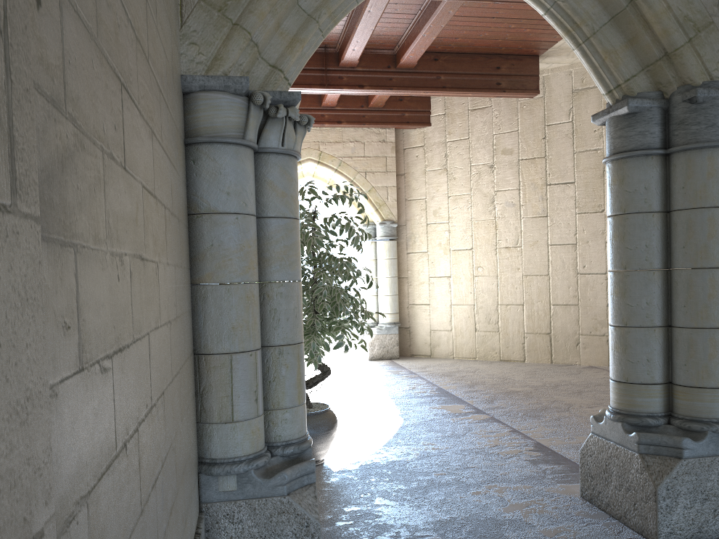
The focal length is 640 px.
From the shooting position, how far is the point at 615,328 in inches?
106

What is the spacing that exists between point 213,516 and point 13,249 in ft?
5.97

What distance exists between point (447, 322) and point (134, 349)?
23.7 feet

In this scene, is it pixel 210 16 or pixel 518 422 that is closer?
pixel 210 16

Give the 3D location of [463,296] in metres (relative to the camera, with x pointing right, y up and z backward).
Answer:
(1.29, -0.33, -7.94)

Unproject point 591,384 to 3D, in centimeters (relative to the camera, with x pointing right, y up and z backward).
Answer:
(216, -107, -593)

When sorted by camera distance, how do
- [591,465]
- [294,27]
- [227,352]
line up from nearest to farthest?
[227,352] → [294,27] → [591,465]

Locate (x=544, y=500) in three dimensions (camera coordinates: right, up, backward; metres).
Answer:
(0.86, -1.07, -2.93)

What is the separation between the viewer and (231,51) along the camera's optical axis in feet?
7.12

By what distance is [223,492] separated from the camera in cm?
211

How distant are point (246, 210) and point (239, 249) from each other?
5.3 inches

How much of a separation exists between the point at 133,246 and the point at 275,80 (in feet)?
4.75

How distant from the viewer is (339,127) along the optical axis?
8096 mm

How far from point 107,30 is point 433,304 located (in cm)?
741

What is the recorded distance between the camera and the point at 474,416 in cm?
474

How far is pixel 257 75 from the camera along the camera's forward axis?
235 cm

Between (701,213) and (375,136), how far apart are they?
601 centimetres

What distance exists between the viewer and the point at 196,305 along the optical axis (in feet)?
7.00

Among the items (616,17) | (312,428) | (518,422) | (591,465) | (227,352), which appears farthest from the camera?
(518,422)

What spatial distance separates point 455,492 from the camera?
3.07 m

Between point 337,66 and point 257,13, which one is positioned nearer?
point 257,13

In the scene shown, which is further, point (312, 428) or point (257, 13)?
point (312, 428)

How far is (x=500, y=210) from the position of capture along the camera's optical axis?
25.2ft
